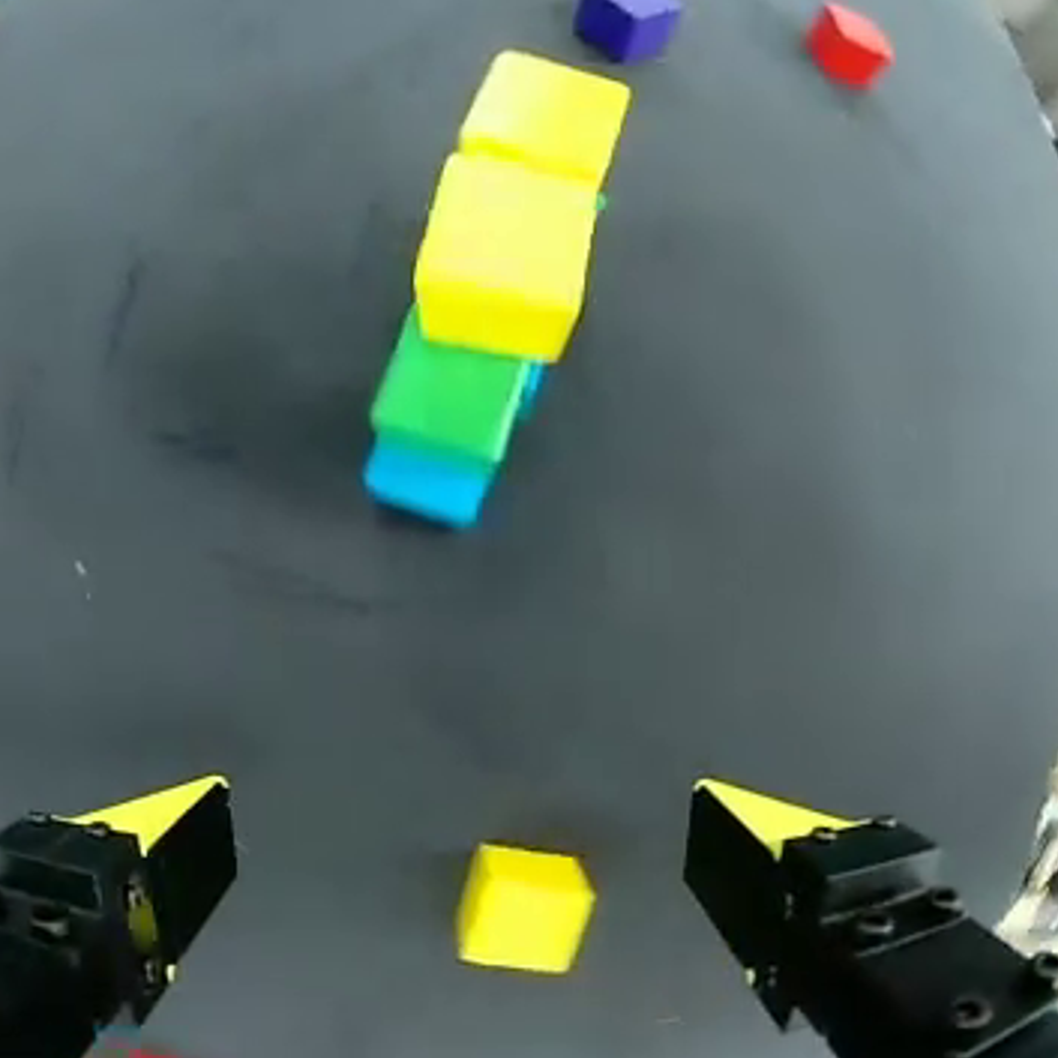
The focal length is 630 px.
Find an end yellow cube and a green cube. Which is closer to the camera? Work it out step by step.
End yellow cube: pixel (537, 112), depth ≈ 10.5 cm
Green cube: pixel (445, 397), depth ≈ 13.4 cm
Compare the depths: 10.5 < 13.4
Closer: end yellow cube
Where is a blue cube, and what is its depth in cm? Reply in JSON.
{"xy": [630, 34], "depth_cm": 17.7}
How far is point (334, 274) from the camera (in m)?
0.19
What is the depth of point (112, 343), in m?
0.19
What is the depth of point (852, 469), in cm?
19.5
